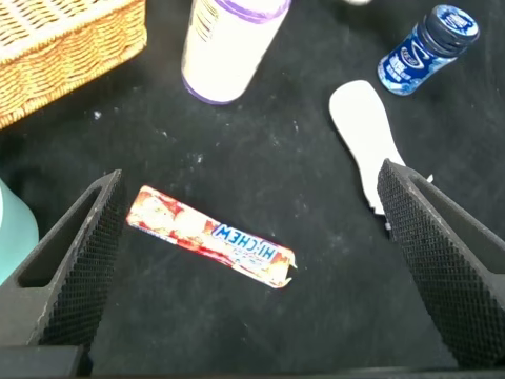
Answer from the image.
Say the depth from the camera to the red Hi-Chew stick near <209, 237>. about 24.8 cm
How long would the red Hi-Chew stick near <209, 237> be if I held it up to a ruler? about 12.5 cm
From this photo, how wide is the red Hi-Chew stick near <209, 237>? about 2.6 cm
